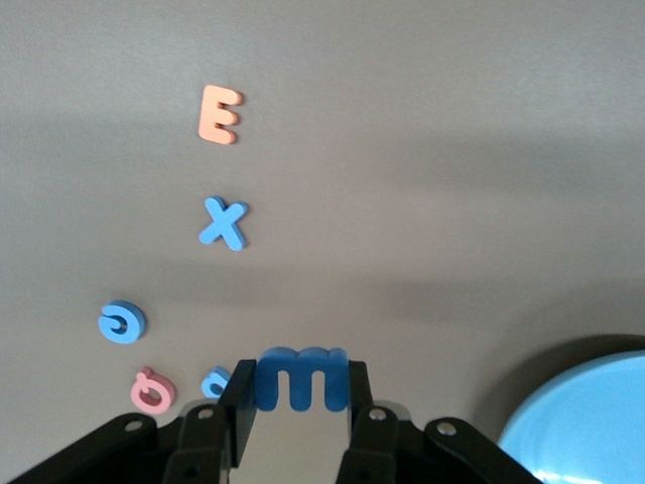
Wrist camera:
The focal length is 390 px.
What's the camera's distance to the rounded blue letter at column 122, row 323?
~11.3 inches.

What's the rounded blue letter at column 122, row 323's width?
~1.4 inches.

